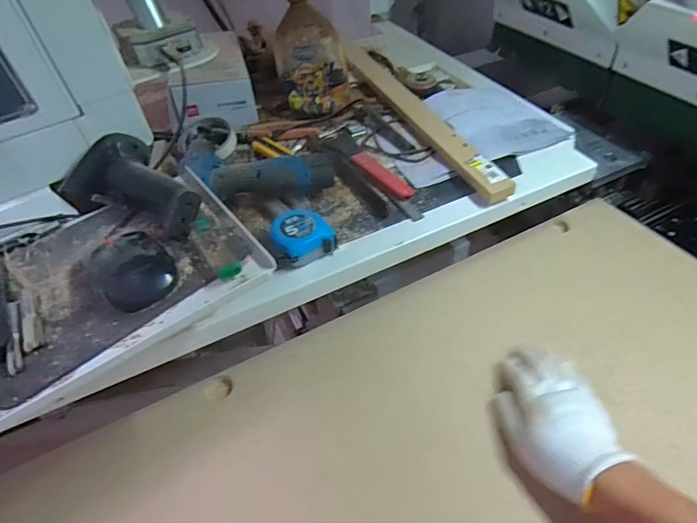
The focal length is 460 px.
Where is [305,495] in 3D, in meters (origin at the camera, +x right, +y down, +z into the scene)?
(-0.046, 0.257, 0.513)

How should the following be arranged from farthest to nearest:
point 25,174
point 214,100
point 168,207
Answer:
1. point 214,100
2. point 25,174
3. point 168,207

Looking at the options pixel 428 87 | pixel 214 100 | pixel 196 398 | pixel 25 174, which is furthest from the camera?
pixel 428 87

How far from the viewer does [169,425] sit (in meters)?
0.567

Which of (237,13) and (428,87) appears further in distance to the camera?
(237,13)

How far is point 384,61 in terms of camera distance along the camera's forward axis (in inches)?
37.88

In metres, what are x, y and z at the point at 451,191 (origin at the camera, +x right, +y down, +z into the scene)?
(0.152, -0.103, 0.664)

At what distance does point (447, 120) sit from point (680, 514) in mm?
609

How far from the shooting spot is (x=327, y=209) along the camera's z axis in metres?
0.648

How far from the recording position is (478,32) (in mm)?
1447

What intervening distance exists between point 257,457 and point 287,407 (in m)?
0.063

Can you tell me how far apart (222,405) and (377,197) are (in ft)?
1.097

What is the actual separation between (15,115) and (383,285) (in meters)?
0.693

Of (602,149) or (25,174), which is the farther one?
(602,149)

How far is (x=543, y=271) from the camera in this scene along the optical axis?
691 mm

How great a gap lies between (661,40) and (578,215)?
29.7cm

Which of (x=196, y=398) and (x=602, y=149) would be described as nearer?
(x=196, y=398)

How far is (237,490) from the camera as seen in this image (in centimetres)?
51.3

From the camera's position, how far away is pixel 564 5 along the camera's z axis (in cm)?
82.4

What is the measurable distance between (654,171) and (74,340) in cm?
91.0

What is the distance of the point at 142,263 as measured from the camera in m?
0.410

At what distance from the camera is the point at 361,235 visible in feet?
1.994

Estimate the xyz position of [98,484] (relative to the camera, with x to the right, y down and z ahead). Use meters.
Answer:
(-0.264, 0.237, 0.518)
